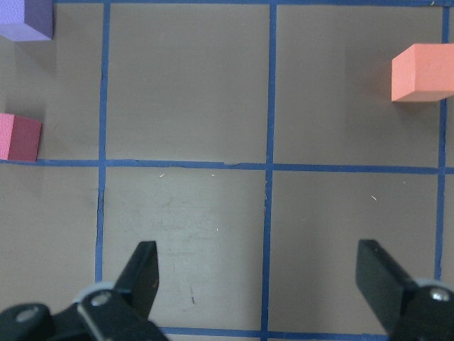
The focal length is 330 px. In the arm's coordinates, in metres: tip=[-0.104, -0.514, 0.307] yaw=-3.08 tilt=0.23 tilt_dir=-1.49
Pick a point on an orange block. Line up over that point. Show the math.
Orange block: at (423, 69)
Where the gripper would land: (247, 201)
Offset right in the image ≈ 0.215 m
Offset up in the image ≈ 0.162 m
Image right, in the arm's axes = (cos(yaw), sin(yaw)) = (cos(-3.08), sin(-3.08)) = (-0.998, -0.062)
Image up, in the arm's axes = (-sin(yaw), cos(yaw)) = (0.062, -0.998)
Move = offset right × image right + offset up × image up = 0.215 × (-0.998, -0.062) + 0.162 × (0.062, -0.998) = (-0.205, -0.175) m
Goal = tip + move = (-0.104, -0.514) + (-0.205, -0.175) = (-0.309, -0.689) m
Distance to move = √((-0.205)² + (-0.175)²) = 0.270 m
Lined up already (within 0.02 m)? 0.270 ≥ 0.02, so no
